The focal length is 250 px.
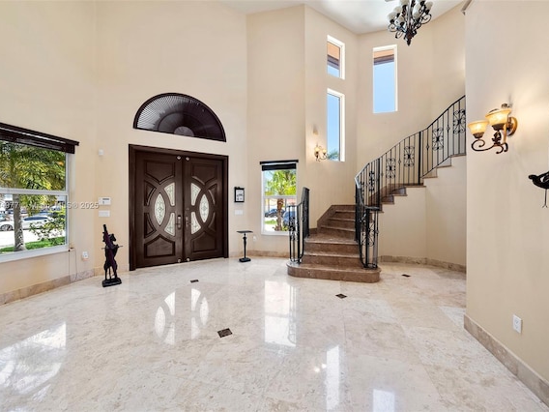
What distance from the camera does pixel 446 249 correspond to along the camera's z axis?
492 centimetres

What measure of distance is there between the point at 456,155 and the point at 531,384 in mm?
4106

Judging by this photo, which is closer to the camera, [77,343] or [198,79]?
[77,343]

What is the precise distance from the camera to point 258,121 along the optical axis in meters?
6.22

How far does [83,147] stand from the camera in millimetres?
4597

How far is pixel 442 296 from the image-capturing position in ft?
11.5

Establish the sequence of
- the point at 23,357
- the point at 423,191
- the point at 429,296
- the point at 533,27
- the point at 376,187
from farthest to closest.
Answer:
the point at 376,187, the point at 423,191, the point at 429,296, the point at 23,357, the point at 533,27

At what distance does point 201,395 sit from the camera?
1.78 m

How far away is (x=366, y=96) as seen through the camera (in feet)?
22.6

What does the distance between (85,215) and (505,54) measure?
6.15 m

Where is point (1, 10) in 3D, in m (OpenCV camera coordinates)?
(-3.66, -2.64, 3.49)

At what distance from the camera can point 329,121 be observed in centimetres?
660

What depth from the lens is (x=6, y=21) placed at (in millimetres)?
3532

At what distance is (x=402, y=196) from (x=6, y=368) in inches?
245

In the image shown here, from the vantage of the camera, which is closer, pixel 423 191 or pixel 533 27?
pixel 533 27

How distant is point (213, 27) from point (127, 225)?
4.88 m

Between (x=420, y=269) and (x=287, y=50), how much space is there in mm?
5828

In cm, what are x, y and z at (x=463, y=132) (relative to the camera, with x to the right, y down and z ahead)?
(433, -167, 548)

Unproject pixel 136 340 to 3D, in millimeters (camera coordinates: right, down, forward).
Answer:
(-1349, 1328, 2504)

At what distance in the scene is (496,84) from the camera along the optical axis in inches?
84.4

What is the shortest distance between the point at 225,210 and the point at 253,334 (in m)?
3.82

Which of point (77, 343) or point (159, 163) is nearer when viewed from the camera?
point (77, 343)

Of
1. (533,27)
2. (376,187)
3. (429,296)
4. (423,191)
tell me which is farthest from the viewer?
(376,187)
